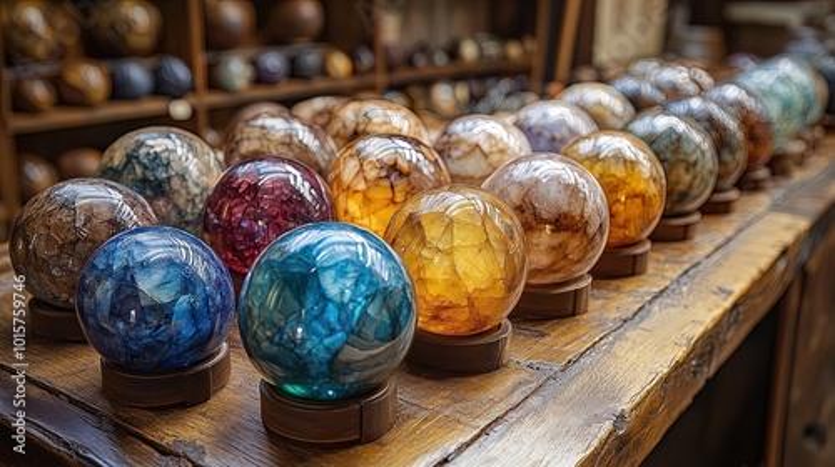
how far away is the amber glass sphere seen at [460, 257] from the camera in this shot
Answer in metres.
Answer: 0.861 metres
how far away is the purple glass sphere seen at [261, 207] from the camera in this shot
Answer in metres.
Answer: 0.927 metres
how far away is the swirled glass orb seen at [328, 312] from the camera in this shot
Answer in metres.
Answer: 0.777 metres
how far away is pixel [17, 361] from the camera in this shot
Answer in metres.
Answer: 0.903 metres
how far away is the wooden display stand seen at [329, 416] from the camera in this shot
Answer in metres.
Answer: 0.799 metres
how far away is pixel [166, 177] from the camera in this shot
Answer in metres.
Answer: 0.994 metres
